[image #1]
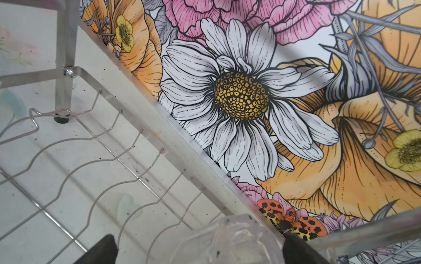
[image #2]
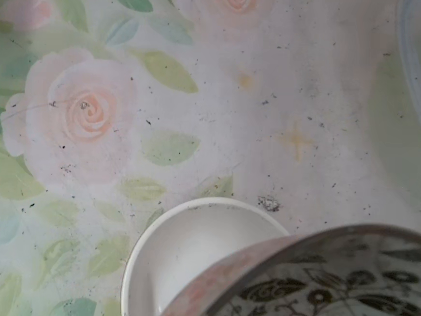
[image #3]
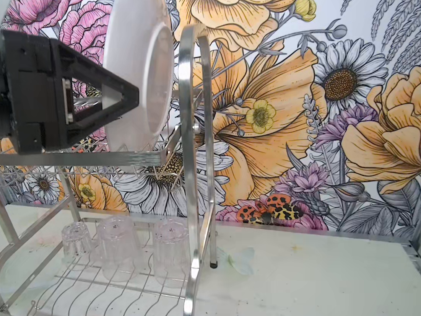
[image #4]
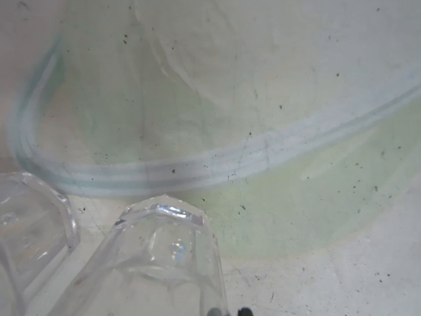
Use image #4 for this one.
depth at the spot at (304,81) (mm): 132
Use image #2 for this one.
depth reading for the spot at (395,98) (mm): 361
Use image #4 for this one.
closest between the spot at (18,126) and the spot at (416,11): spot at (416,11)
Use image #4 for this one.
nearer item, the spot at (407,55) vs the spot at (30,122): spot at (407,55)
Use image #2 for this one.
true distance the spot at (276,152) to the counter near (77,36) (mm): 191
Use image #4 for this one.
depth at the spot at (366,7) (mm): 122
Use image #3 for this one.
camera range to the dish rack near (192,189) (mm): 282
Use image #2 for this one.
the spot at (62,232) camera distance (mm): 217
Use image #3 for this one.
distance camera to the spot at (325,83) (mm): 561
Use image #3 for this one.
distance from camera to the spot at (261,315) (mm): 436
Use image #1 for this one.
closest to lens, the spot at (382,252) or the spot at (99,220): spot at (99,220)
